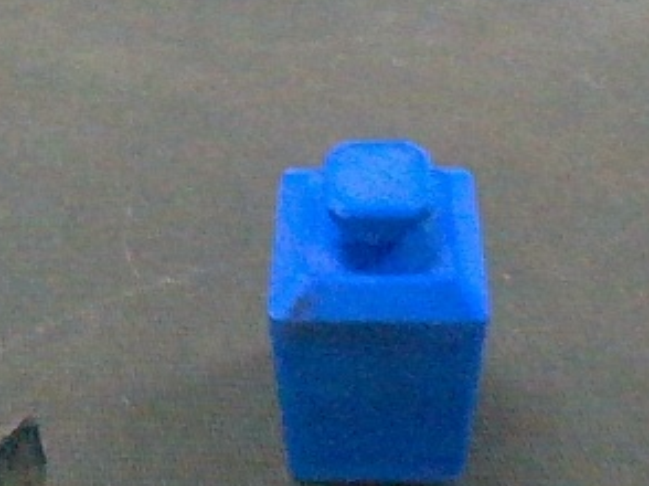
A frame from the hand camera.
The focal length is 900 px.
Question: Would point x=107, y=241 be more than 20cm from the camera in this shot? Write 1 for yes and 0 for no.
Answer: 1

Question: is point x=458, y=80 closer than 70cm to the camera
Write 1 for yes and 0 for no.
Answer: 1

Question: What's the additional depth of point x=18, y=51 compared with point x=548, y=392?
Answer: around 13.3cm

Question: If I drew a straight line from point x=427, y=480 to point x=458, y=80, how long would it be?
Answer: around 17.9cm

Question: Is point x=201, y=303 at less than 50cm from the camera? Write 1 for yes and 0 for no.
Answer: 1

